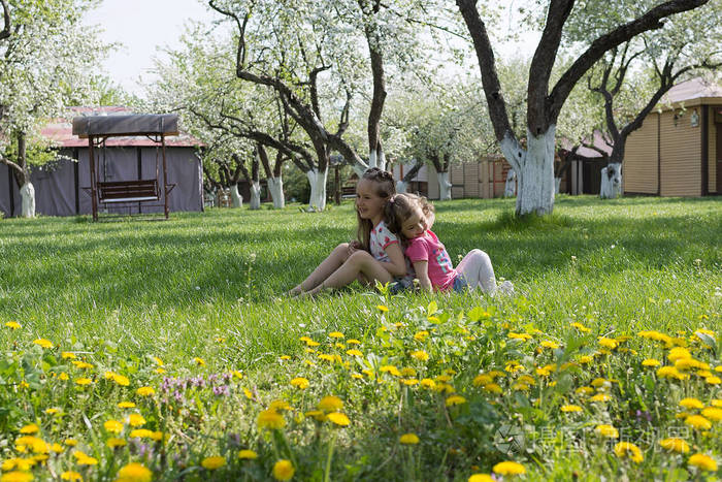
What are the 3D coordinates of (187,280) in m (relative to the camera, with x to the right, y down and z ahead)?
(-1.57, 0.35, 5.64)

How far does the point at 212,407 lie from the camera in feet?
7.52

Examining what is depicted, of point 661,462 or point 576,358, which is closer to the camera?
point 661,462

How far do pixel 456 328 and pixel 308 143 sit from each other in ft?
105

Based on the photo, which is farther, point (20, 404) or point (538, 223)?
point (538, 223)

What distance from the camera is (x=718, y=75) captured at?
23297 mm

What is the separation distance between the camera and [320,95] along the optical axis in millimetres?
25797

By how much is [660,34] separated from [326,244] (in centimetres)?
1883

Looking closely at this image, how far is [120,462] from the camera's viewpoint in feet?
5.65

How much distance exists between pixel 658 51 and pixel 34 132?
23.5 metres

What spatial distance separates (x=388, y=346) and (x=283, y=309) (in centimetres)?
136

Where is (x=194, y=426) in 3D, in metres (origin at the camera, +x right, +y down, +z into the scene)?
(-0.61, 0.68, 2.27)

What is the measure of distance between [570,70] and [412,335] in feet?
26.4

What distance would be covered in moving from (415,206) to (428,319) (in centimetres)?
186

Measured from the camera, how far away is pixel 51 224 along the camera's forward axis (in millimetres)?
15750

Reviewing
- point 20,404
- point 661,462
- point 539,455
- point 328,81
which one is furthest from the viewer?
point 328,81

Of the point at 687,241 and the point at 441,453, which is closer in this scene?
the point at 441,453

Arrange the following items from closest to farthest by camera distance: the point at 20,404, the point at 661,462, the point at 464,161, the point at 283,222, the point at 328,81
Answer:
the point at 661,462 → the point at 20,404 → the point at 283,222 → the point at 328,81 → the point at 464,161

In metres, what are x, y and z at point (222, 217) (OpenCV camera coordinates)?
(-3.90, -0.67, 17.52)

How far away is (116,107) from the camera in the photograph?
37562mm

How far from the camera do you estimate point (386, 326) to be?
2760 millimetres

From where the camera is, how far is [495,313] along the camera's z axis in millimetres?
2834

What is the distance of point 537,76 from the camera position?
9578 millimetres
